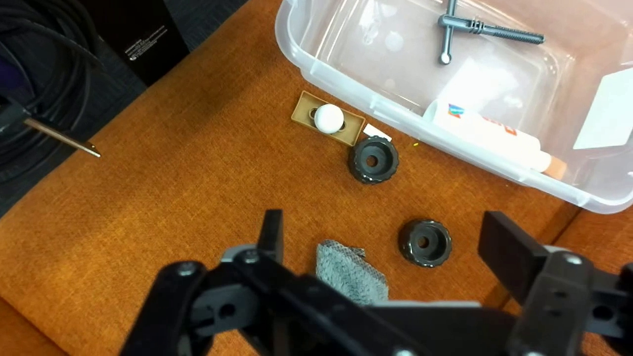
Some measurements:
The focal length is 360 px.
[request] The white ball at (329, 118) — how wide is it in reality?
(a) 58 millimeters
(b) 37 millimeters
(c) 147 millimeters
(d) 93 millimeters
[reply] (b)
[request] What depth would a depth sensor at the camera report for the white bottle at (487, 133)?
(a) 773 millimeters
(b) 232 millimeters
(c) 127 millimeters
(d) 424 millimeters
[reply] (d)
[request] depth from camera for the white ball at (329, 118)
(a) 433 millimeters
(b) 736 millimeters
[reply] (a)
